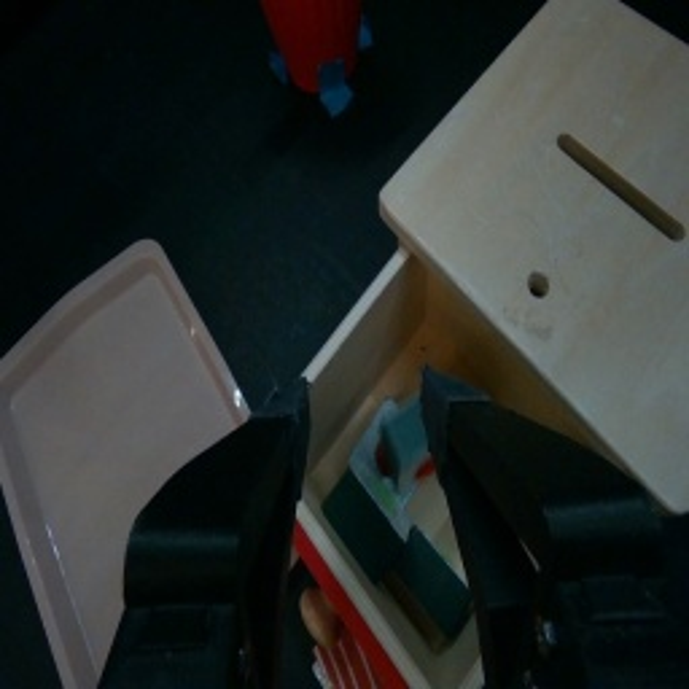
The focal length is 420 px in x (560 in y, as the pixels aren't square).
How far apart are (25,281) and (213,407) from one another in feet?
0.582

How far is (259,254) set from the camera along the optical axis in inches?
11.82

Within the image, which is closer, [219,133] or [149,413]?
[149,413]

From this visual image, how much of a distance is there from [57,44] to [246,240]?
27.3 cm

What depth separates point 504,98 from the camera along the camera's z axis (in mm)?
197

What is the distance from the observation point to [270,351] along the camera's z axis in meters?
0.276

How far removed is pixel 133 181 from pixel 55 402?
0.139 m

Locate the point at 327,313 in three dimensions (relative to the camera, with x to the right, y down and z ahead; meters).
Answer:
(-0.013, -0.014, 0.281)

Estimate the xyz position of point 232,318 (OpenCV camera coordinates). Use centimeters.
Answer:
(-7.7, -1.2, 28.8)

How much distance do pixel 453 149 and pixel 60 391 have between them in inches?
11.07

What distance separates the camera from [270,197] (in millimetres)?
314

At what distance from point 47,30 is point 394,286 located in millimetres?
430

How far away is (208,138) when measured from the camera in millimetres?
340

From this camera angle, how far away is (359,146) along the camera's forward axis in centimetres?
32.0

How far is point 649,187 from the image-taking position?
17.5 centimetres

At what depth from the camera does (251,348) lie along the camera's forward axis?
0.279 meters

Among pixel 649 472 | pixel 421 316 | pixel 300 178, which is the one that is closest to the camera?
pixel 649 472

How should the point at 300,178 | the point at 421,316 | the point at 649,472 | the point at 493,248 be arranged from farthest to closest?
1. the point at 300,178
2. the point at 421,316
3. the point at 493,248
4. the point at 649,472

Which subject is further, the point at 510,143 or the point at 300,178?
the point at 300,178

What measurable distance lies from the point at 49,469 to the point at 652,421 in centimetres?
33.1

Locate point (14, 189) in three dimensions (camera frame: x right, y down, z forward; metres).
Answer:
(-0.275, -0.095, 0.347)

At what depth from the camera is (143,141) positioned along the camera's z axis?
34.7cm

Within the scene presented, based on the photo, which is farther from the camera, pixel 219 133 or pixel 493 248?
pixel 219 133
